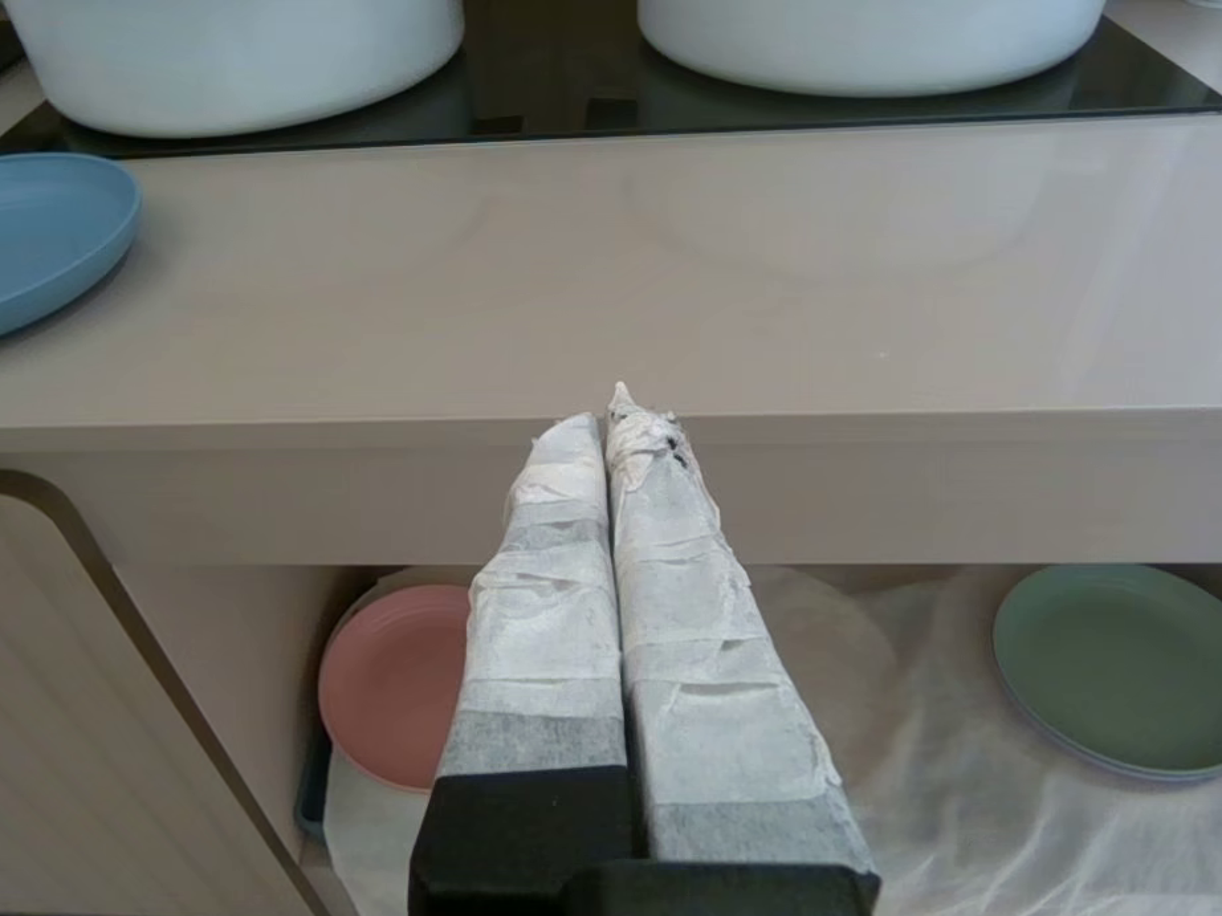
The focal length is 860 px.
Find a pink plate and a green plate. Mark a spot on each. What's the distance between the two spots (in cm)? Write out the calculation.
Pink plate: at (391, 671), depth ≈ 76.5 cm
Green plate: at (1140, 674), depth ≈ 71.4 cm
Difference in the image plane ≈ 63.7 cm
Depth difference = 76.5 − 71.4 = 5.1 cm
Distance = √(difference in the image plane² + depth difference²) = √(63.7² + 5.1²) = 63.9 cm
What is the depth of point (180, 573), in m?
0.515
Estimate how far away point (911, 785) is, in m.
0.684
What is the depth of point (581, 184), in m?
0.497
